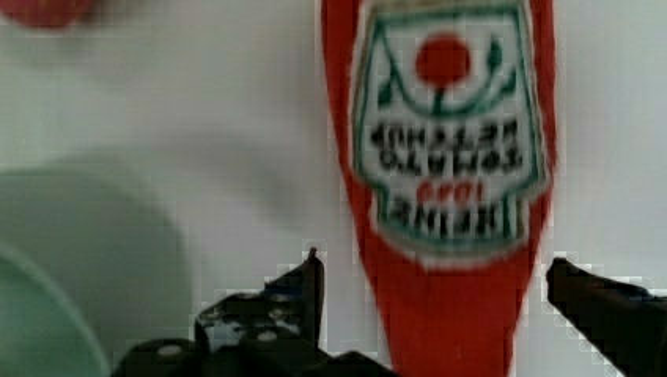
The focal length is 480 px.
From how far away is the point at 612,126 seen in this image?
0.629 feet

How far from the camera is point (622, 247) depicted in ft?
0.615

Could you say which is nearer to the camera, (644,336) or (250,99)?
(644,336)

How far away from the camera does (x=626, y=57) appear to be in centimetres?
19.3

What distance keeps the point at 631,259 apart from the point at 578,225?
0.078 feet

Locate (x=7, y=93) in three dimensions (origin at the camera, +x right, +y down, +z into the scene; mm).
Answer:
(-150, -41, 219)

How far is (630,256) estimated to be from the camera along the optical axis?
7.37 inches

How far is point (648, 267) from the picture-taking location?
0.187m

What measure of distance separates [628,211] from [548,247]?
33 millimetres

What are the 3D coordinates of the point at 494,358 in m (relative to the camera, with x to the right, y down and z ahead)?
(0.055, 0.063, 0.173)

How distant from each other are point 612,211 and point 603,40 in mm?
68

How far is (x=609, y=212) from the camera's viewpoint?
0.619 ft

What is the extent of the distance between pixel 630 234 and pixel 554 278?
51mm

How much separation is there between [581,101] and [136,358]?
0.180 metres

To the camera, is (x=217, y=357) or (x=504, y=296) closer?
(x=217, y=357)

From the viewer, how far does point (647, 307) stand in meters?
0.121

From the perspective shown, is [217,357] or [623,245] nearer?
[217,357]

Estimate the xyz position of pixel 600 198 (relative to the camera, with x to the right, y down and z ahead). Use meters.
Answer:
(0.101, 0.006, 0.189)

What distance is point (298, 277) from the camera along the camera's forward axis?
0.137 m

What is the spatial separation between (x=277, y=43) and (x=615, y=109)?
13.8 cm

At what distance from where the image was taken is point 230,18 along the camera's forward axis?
0.199 m
